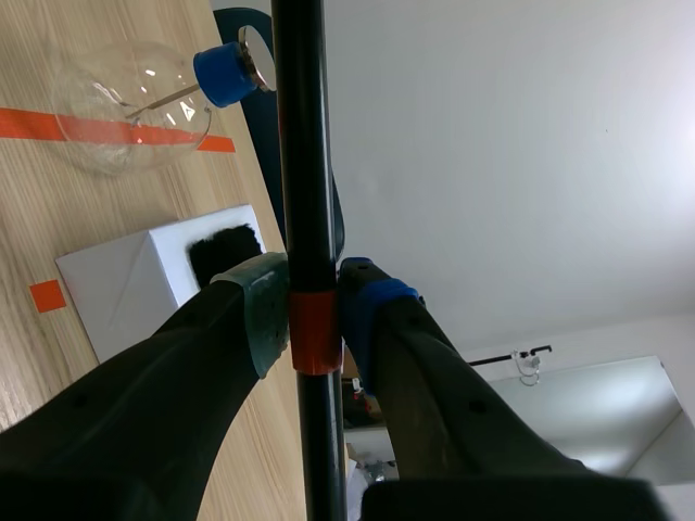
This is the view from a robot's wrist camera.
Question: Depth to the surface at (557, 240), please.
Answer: Roughly 1766 millimetres.

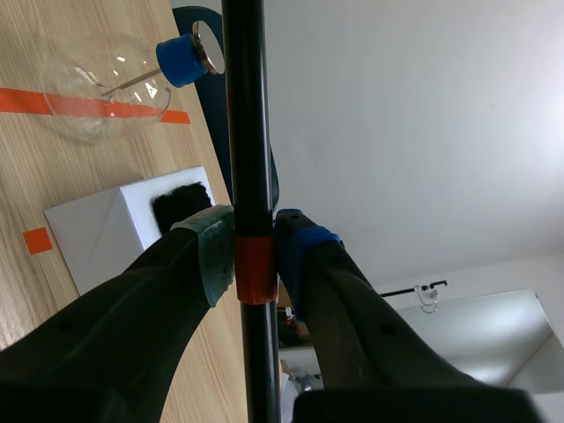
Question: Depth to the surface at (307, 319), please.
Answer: Roughly 98 millimetres.

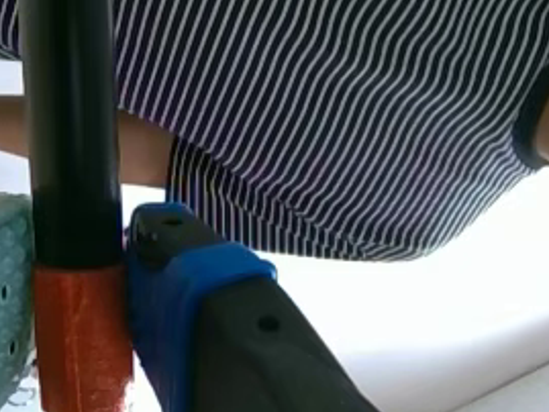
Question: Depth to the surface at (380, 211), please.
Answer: Roughly 707 millimetres.

